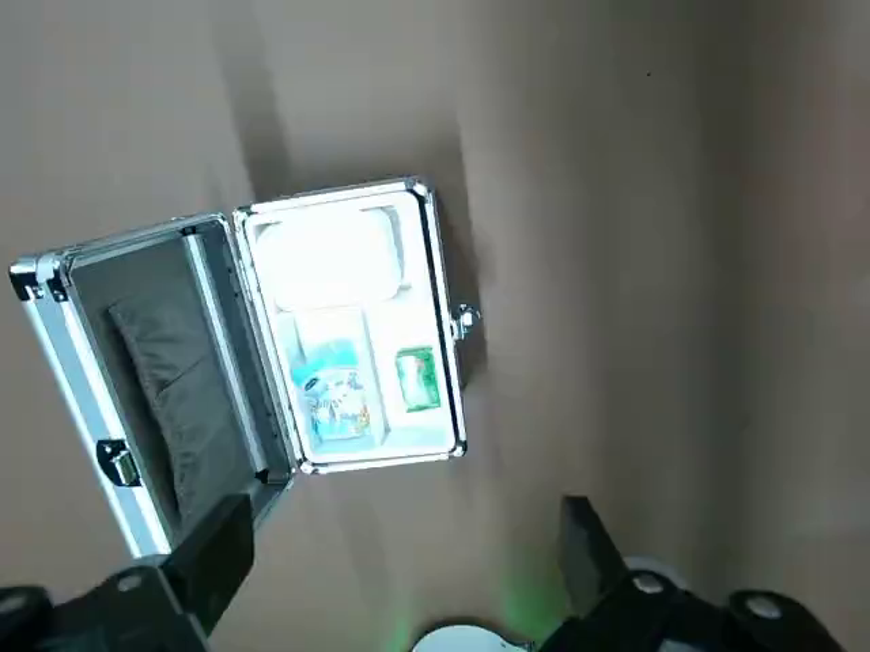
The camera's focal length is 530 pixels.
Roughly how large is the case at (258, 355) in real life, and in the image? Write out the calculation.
Actual size ~ 28.0 cm
Edge pixels: (70, 412), (448, 298)
Apparent size = sqrt((448 - 70)**2 + (412 - 298)**2) = 395 px
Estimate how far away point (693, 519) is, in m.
0.662
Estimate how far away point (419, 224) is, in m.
0.435
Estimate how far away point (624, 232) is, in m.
0.545
